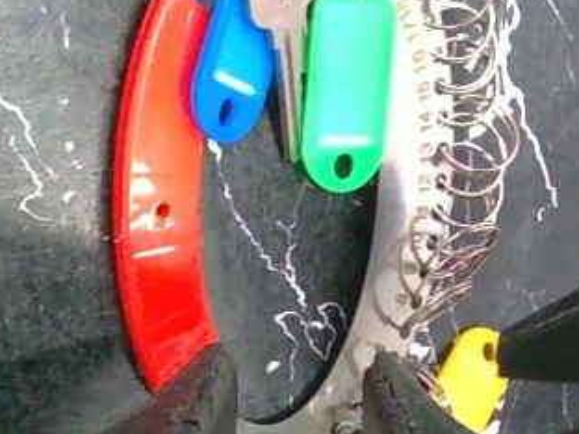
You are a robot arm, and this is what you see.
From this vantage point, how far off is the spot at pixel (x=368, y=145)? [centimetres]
about 18.5 centimetres
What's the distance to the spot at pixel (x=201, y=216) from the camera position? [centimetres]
about 17.0 centimetres
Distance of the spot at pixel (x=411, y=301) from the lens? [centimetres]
about 21.3 centimetres
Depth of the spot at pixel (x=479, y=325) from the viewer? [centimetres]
about 23.8 centimetres
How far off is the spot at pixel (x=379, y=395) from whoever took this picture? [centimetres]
about 11.5 centimetres
